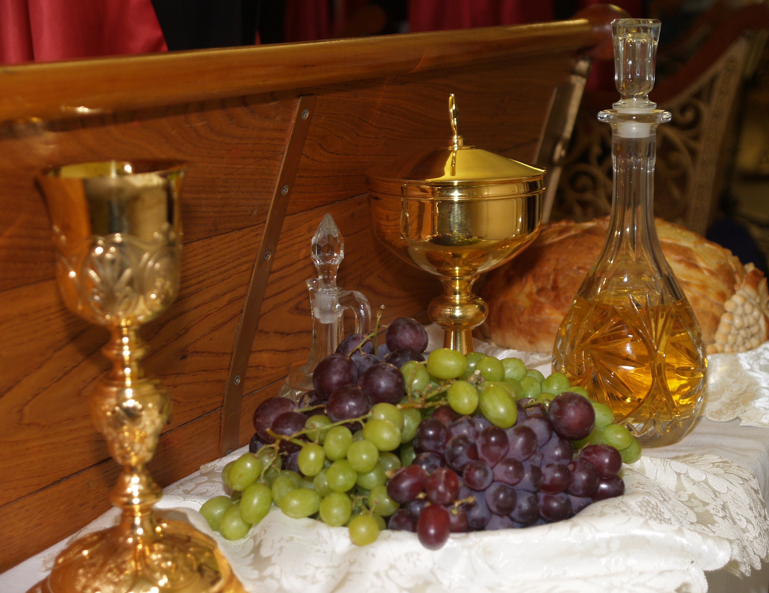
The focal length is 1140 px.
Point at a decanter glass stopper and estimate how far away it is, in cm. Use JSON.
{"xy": [327, 251], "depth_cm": 99.7}
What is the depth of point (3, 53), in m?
1.09
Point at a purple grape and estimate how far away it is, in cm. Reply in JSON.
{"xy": [334, 374], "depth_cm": 85.4}
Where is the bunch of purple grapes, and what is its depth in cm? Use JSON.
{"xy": [503, 470], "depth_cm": 79.7}
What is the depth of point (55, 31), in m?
1.09
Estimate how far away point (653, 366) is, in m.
0.98
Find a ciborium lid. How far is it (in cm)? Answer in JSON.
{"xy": [455, 174], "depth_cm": 95.7}
